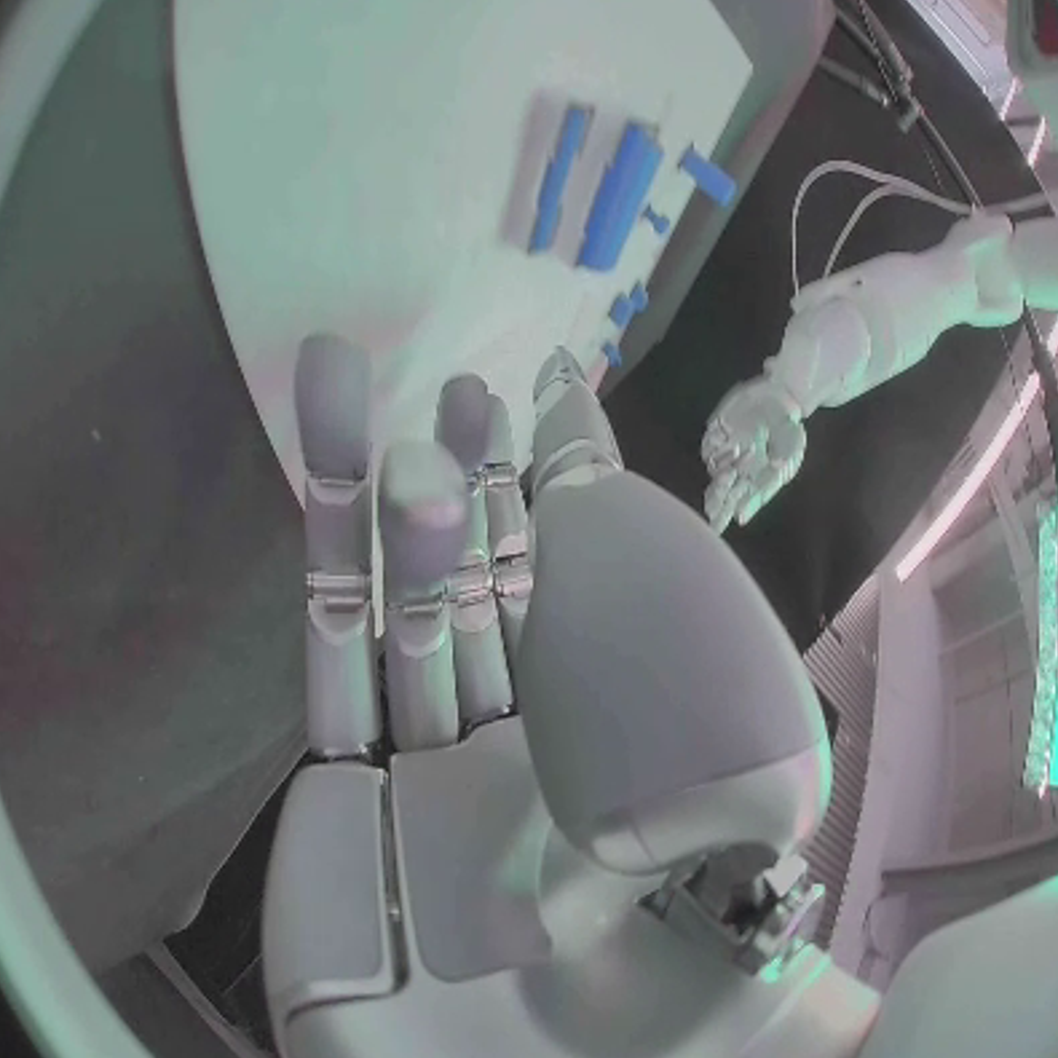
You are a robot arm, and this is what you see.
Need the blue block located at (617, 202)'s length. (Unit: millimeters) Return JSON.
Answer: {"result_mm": 60}
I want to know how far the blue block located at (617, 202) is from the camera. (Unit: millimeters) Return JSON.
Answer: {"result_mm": 142}
